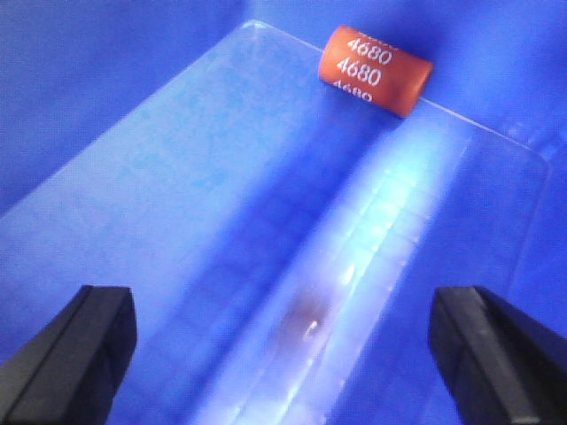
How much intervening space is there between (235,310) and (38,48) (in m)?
0.18

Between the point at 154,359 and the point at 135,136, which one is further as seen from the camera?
the point at 135,136

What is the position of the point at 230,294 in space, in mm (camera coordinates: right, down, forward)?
(-32, 60, 270)

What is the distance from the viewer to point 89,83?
0.915 feet

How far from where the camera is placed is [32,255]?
0.921 feet

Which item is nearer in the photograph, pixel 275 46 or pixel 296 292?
pixel 296 292

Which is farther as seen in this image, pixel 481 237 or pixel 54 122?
pixel 481 237

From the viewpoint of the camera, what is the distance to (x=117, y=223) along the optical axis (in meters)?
0.28

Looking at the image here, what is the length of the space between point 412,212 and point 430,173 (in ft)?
0.15

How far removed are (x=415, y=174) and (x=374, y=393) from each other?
172 millimetres

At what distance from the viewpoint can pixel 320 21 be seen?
383 millimetres

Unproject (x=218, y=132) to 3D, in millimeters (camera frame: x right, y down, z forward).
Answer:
(-50, -51, 338)

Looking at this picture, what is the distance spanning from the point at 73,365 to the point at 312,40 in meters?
0.36

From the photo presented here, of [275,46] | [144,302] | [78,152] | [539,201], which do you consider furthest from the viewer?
[275,46]

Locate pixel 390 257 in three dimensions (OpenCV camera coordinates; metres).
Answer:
(0.073, 0.041, 0.300)

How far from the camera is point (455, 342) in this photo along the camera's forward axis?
0.10 metres

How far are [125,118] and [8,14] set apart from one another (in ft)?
0.40

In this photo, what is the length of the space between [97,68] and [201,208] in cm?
11.0

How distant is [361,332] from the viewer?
27.1cm

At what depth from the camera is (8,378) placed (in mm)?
75

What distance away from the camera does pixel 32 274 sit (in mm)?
275

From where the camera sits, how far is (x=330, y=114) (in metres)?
0.37

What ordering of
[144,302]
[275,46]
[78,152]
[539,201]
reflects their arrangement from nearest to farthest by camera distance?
1. [144,302]
2. [78,152]
3. [539,201]
4. [275,46]
